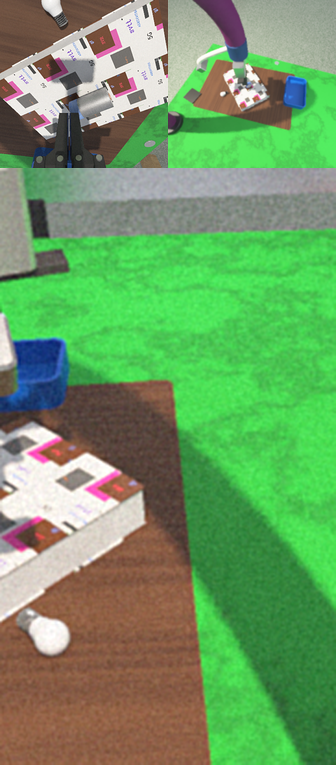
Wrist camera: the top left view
How far forward, along the gripper's axis, is the battery seen at (91, 103) from the tips of the jaws? In cm, please.
Along the tool axis, the battery seen at (91, 103) sits beyond the tool tip by 2.1 centimetres.
From the jaws, how far left or right is the battery seen at (91, 103)? In cm, please.
The left-right offset of the battery seen at (91, 103) with respect to the end effector is 2.7 centimetres right.
Distance from the end of the fingers to the coin seen at (149, 143), please. In cm, please.
The separation between the fingertips and the coin seen at (149, 143) measures 24.8 centimetres.
